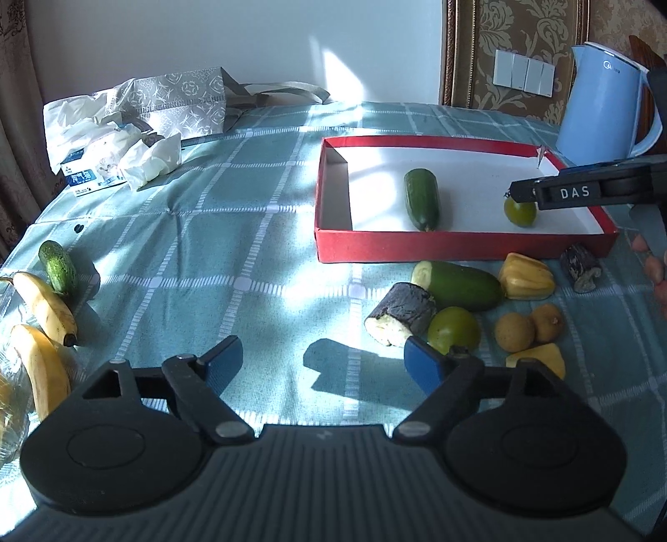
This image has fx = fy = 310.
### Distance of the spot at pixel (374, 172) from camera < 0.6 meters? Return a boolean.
True

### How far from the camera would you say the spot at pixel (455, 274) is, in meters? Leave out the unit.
0.197

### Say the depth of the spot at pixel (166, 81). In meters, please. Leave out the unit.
0.411

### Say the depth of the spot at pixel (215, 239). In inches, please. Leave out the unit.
11.1

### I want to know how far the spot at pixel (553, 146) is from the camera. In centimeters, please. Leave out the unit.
43.2

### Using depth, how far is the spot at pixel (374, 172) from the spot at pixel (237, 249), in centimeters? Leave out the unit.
18.5

